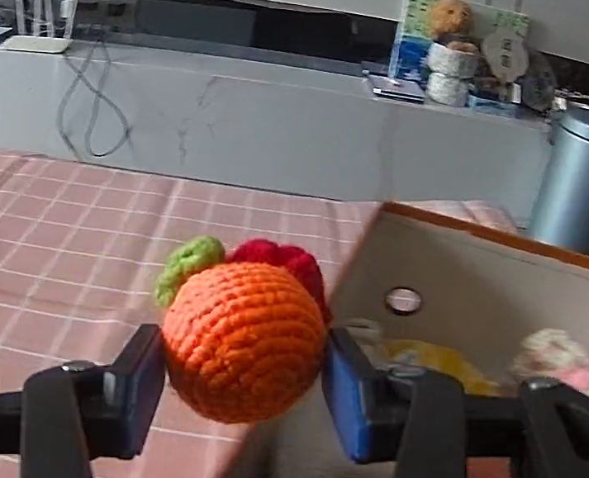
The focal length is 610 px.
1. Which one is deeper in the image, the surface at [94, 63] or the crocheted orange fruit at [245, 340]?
surface at [94, 63]
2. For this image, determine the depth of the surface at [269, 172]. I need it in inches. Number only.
66.7
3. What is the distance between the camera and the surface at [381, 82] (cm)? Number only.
176.3
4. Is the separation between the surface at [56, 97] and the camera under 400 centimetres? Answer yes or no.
Yes.
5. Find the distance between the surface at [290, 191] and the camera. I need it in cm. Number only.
171.6
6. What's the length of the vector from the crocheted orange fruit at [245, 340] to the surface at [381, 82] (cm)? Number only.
173.2
